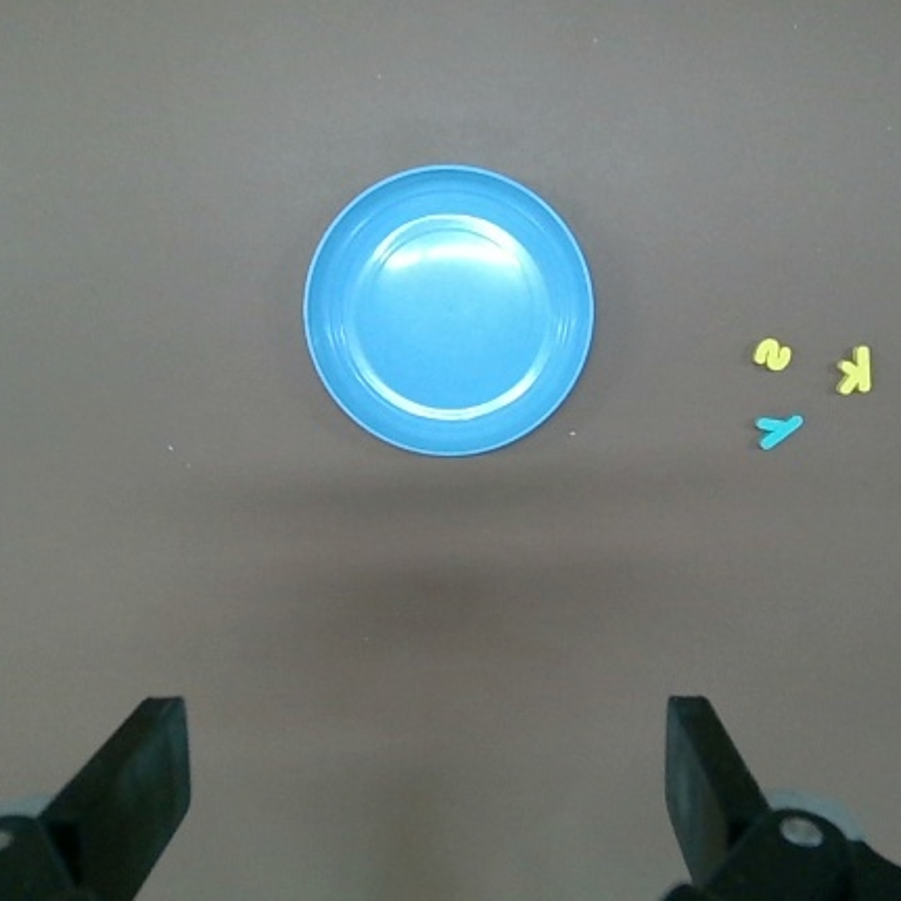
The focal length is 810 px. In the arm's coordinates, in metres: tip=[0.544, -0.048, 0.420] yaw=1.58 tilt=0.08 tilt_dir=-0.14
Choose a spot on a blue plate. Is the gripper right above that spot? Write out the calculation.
Blue plate: at (448, 306)
Going straight down, the gripper lands at: (473, 400)
Offset right in the picture ≈ -0.016 m
Offset up in the picture ≈ 0.066 m
Picture right, in the arm's axes = (cos(yaw), sin(yaw)) = (cos(1.58), sin(1.58)) = (-0.009, 1.000)
Picture up, in the arm's axes = (-sin(yaw), cos(yaw)) = (-1.000, -0.009)
Move = offset right · picture right + offset up · picture up = -0.016 · (-0.009, 1.000) + 0.066 · (-1.000, -0.009) = (-0.066, -0.017) m
Target = tip + move = (0.544, -0.048) + (-0.066, -0.017) = (0.478, -0.065) m
Distance to move = √((-0.066)² + (-0.017)²) = 0.068 m
Lined up (within 0.02 m)? 0.068 ≥ 0.02, so no
